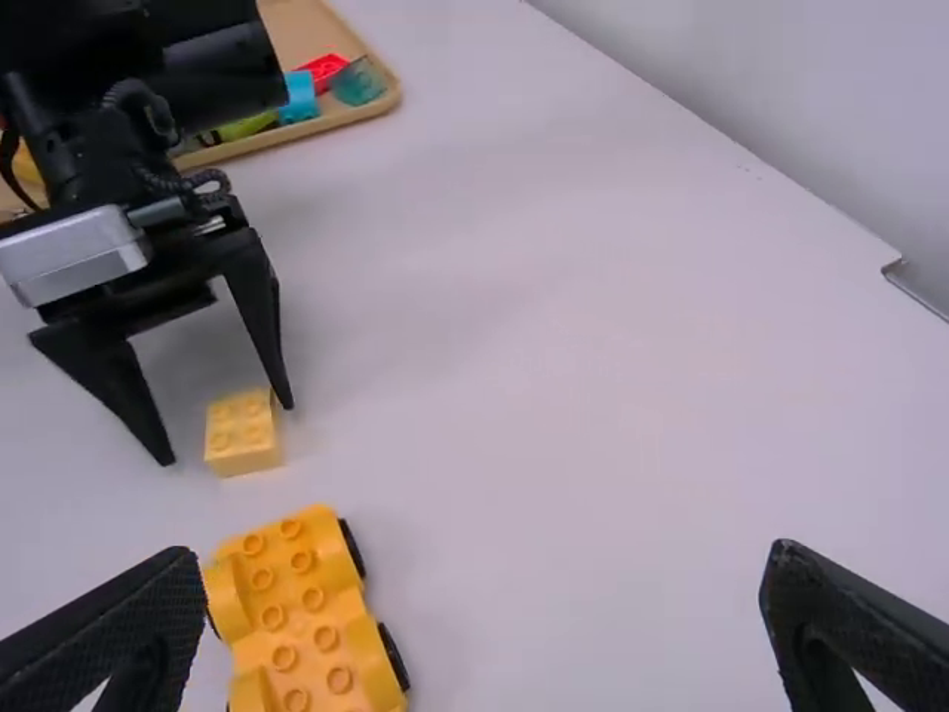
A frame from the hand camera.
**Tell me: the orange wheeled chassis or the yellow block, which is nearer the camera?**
Of the orange wheeled chassis and the yellow block, the lower depth value goes to the orange wheeled chassis.

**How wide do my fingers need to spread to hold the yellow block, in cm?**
The span of the yellow block from edge to edge is 3.3 cm.

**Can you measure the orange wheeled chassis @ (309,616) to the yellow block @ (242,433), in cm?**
Measured in 3D, the distance from the orange wheeled chassis to the yellow block is 9.4 cm.

